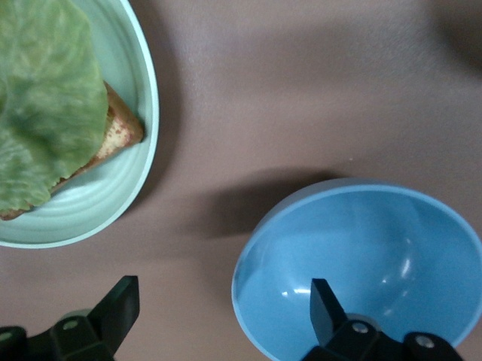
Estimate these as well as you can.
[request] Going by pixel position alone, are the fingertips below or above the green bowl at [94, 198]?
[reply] Below
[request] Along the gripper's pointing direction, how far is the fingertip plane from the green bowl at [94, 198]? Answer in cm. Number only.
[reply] 4.1
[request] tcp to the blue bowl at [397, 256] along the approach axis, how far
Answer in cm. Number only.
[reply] 3.4
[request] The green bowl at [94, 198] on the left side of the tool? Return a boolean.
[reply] True
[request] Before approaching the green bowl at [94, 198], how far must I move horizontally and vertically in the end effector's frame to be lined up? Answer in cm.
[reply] 9.3 to the left, 4.8 up
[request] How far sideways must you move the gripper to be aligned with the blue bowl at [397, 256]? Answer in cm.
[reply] 11.5 to the right
